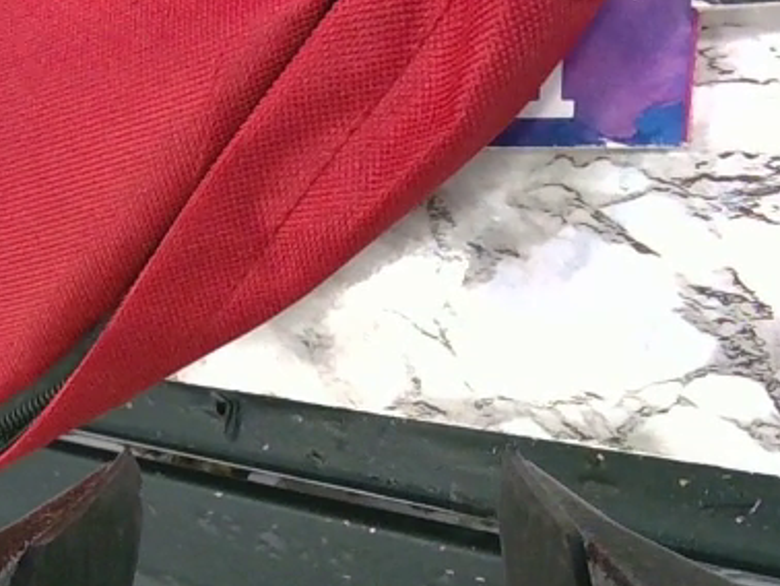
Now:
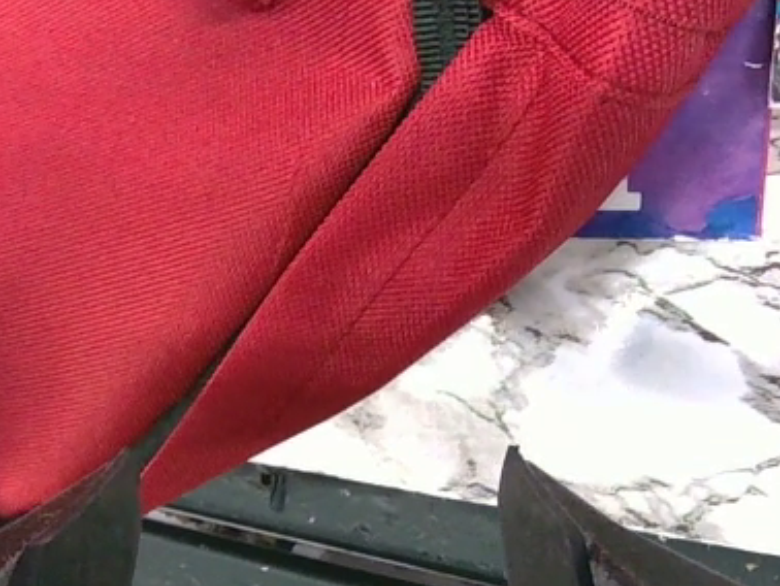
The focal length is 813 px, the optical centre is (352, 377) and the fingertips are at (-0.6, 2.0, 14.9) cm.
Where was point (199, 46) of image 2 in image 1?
out of view
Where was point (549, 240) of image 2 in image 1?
[473, 134]
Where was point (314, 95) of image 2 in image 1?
out of view
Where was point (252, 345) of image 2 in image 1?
[175, 252]
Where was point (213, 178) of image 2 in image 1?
[134, 78]
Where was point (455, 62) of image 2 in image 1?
out of view
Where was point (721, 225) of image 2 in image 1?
[649, 132]
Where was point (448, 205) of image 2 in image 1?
[372, 102]
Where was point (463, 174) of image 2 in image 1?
[387, 70]
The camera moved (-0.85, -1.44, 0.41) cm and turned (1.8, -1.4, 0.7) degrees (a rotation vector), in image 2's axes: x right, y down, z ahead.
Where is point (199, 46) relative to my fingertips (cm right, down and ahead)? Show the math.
Same point in image 1: out of view, so can't triangulate
Depth ≈ 15.7 cm
Right of the camera = (x - centre x) · depth / focal length = (199 - 352) · 15.7 / 813 = -3.0 cm
Down from the camera = (y - centre y) · depth / focal length = (46 - 377) · 15.7 / 813 = -6.4 cm
Offset = (right, down, depth) - fingertips = (-3.0, -6.4, 15.7) - (-0.6, 2.0, 14.9) = (-2.4, -8.4, 0.8) cm
Is that point where the fingertips would close? no
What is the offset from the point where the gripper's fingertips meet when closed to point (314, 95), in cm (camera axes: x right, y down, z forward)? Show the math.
Same point in image 1: out of view, so can't triangulate
Depth ≈ 14.8 cm
Right of the camera = (x - centre x) · depth / focal length = (314 - 352) · 14.8 / 813 = -0.7 cm
Down from the camera = (y - centre y) · depth / focal length = (95 - 377) · 14.8 / 813 = -5.1 cm
Offset = (right, down, depth) - fingertips = (-0.7, -5.1, 14.8) - (-0.6, 2.0, 14.9) = (-0.1, -7.1, -0.1) cm
Is that point where the fingertips would close? no
